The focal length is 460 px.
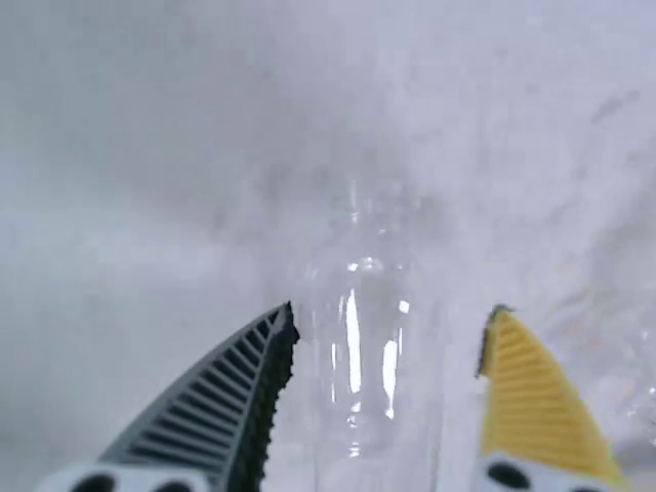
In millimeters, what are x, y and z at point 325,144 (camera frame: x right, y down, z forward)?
(-1, -32, 140)

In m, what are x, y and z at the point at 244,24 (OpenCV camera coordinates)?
(-0.024, -0.063, 0.130)

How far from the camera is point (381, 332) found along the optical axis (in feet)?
0.510

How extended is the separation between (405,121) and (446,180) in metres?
0.023

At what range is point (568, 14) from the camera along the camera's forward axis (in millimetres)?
135

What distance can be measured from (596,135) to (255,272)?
115mm

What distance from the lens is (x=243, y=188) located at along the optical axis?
0.142m

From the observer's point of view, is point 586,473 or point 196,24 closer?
point 586,473

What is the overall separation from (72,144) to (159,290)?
5.0cm

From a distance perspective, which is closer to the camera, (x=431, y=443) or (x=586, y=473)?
(x=586, y=473)

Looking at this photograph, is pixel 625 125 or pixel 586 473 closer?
pixel 586 473

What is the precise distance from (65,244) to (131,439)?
85 millimetres

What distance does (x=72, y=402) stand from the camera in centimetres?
15.7

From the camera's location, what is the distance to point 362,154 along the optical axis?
0.141m

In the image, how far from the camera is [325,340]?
0.154 m

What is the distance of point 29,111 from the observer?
133 millimetres

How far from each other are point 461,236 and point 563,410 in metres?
0.070

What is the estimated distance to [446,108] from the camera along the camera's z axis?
0.458 feet

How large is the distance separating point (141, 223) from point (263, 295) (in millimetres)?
44

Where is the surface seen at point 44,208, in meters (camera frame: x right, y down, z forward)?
(-0.086, -0.012, 0.140)

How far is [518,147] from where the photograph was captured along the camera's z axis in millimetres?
144
